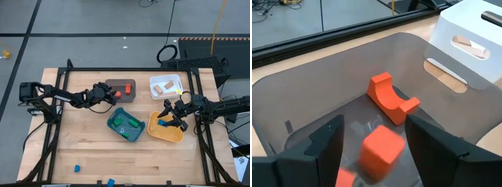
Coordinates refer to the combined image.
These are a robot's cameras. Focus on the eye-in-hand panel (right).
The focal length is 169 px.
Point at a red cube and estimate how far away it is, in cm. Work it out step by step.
Position in the image: (382, 148)
Endpoints: (363, 141), (393, 162)
Apparent span = √((393 − 363)² + (162 − 141)²) = 37 px
True span ≈ 3.1 cm
Distance = focal length × true span / apparent span = 169 × 3.1 / 37 = 14.2 cm
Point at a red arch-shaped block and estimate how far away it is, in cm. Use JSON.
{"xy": [390, 97], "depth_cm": 21.5}
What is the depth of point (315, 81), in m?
0.16
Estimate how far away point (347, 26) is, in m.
0.31
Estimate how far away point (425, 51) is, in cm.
20.2
